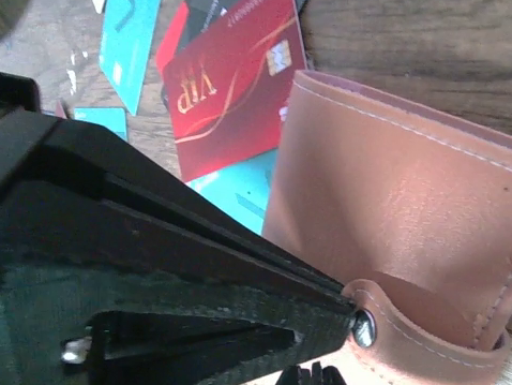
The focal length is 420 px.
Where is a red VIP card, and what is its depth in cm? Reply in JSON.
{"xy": [228, 83], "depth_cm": 16.0}
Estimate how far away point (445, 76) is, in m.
0.103
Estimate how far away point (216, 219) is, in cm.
9.8
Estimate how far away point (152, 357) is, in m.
0.107
